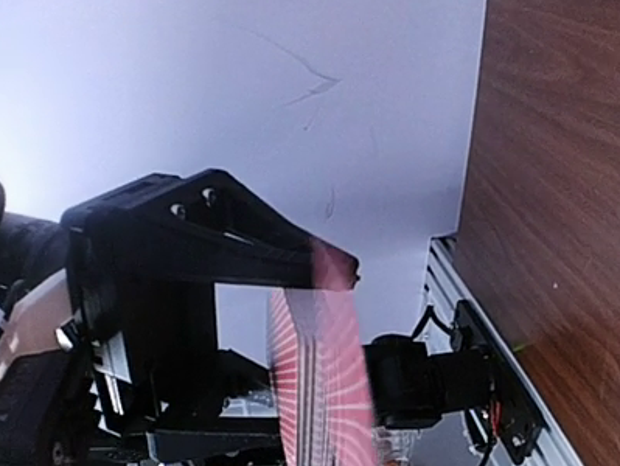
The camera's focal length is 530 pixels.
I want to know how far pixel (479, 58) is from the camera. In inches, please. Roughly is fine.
22
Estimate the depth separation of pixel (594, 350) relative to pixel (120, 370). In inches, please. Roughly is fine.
6
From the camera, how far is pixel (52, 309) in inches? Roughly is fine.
7
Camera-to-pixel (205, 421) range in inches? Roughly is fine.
8
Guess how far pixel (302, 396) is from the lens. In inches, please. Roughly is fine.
6
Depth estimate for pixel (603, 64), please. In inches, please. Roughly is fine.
12
